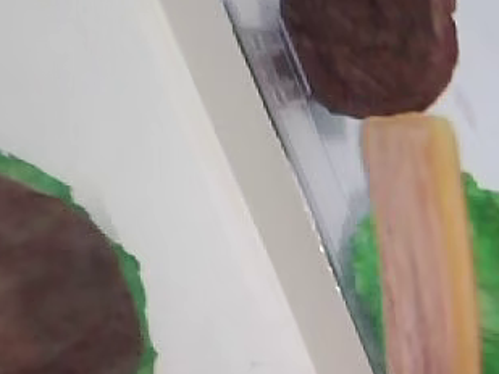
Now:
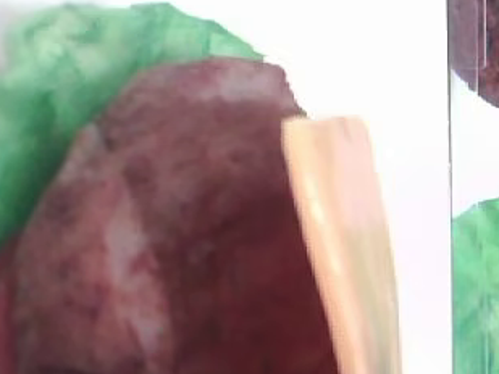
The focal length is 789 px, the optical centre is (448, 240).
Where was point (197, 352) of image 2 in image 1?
out of view
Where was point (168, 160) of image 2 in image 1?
out of view
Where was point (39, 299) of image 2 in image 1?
out of view
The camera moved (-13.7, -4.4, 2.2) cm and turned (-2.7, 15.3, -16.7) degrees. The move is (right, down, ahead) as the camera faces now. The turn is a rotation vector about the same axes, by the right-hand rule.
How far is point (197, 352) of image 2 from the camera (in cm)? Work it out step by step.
Same point in image 1: out of view, so can't triangulate
Depth ≈ 12.3 cm
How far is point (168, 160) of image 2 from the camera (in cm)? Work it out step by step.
Same point in image 1: out of view, so can't triangulate
Depth ≈ 11.9 cm
